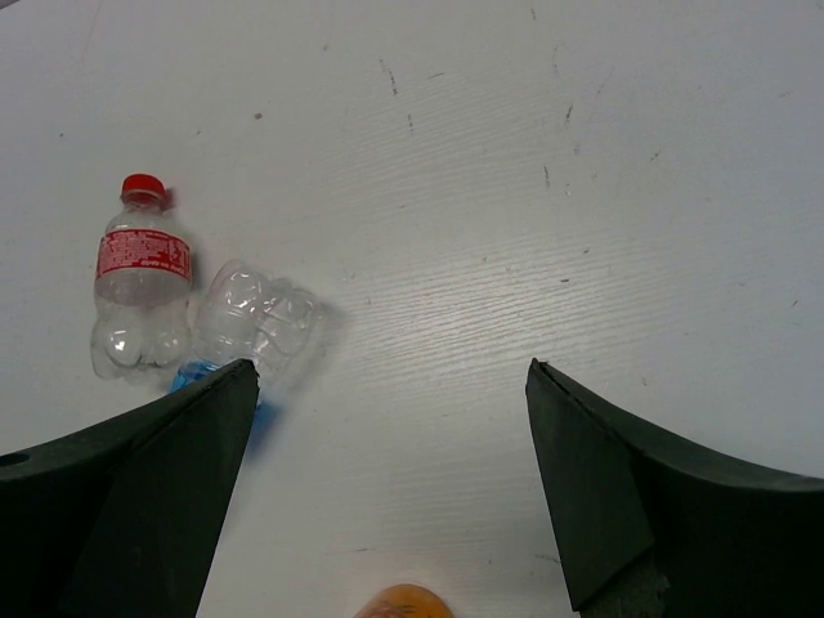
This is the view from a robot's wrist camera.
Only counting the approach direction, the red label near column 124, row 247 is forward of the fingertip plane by 17 cm.
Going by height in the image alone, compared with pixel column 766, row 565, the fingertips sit higher.
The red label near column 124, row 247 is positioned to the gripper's left.
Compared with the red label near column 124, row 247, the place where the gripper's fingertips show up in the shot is lower.
